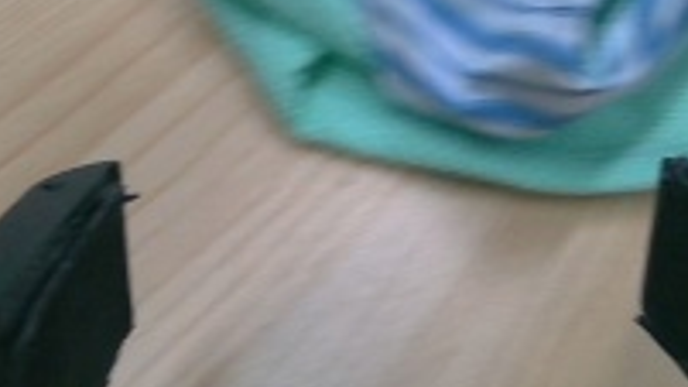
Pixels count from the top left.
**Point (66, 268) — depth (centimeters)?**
7.6 cm

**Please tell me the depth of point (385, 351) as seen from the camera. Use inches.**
5.5 in

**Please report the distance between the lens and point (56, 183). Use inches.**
3.5 in

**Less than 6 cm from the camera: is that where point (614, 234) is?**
no

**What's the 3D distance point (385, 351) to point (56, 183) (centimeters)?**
7.4 cm

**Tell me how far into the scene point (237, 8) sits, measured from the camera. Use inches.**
6.5 in

